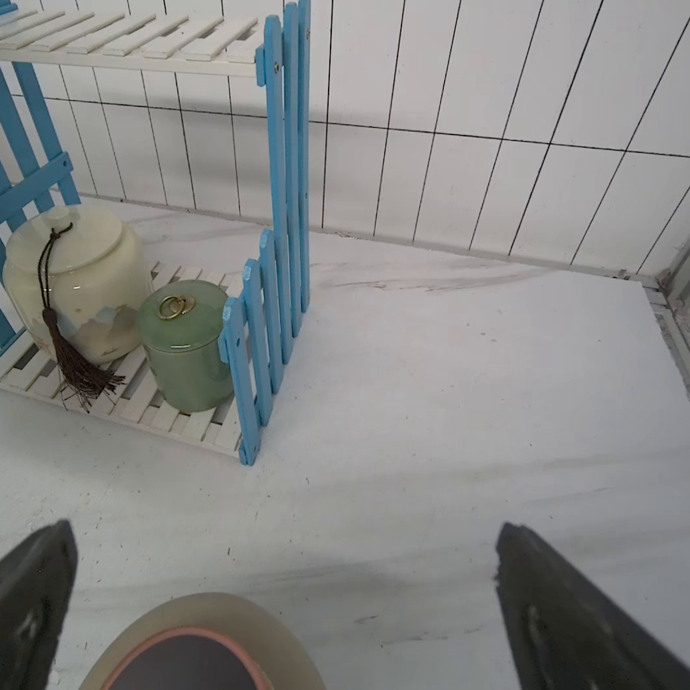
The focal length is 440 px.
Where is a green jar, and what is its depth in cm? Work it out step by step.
Position in the image: (180, 311)
Opposite edges: (180, 280), (189, 412)
Size in pixels = √((189 - 180)² + (412 - 280)²) = 132 px
Actual size ≈ 11.2 cm
Depth = focal length · actual size / size in pixels = 440 · 11.2 / 132 = 37.3 cm
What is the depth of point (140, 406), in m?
0.415
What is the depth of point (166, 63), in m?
0.292
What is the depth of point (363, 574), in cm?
32.1
